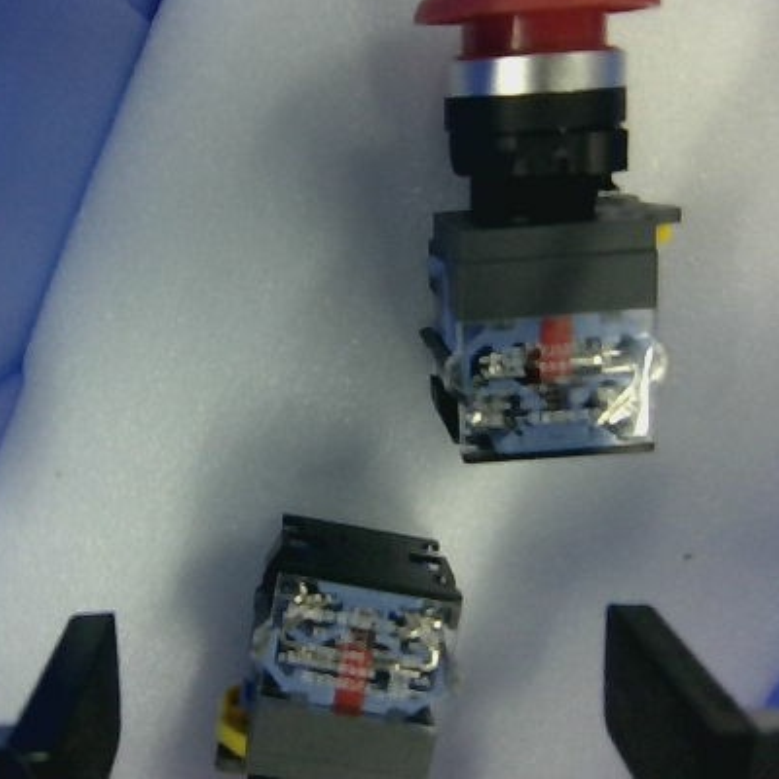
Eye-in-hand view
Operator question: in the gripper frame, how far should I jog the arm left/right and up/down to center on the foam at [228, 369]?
Left by 25 mm / up by 44 mm
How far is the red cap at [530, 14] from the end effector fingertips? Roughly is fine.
111 mm
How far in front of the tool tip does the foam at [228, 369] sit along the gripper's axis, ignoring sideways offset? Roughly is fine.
32 mm
